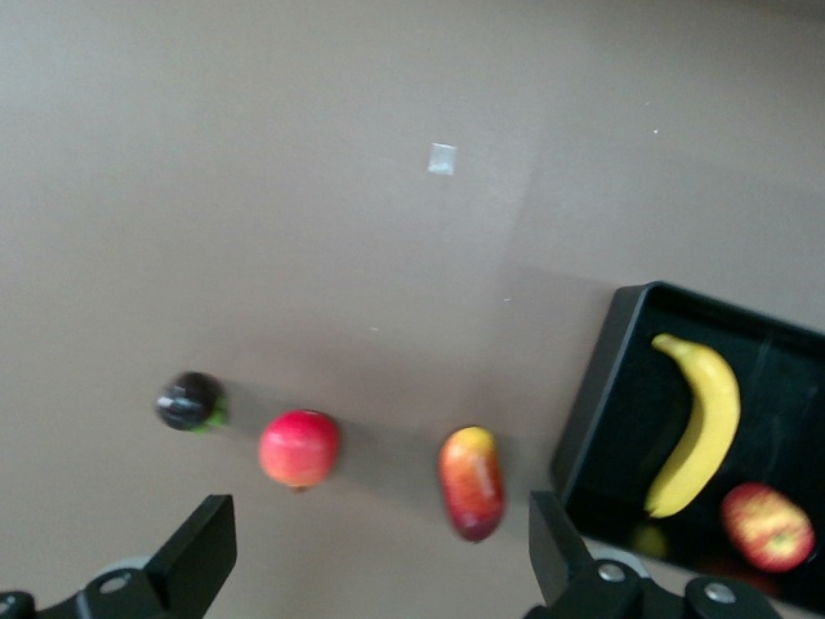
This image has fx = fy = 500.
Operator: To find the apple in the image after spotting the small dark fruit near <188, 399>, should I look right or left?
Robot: right
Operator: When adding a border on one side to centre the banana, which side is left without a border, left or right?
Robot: left
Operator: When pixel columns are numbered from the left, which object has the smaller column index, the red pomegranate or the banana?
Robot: the red pomegranate
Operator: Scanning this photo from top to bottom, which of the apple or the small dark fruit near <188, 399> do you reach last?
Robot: the apple
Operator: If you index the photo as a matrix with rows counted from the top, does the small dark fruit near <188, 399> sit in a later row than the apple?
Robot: no
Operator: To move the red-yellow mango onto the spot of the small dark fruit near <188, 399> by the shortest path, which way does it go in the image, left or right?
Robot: left
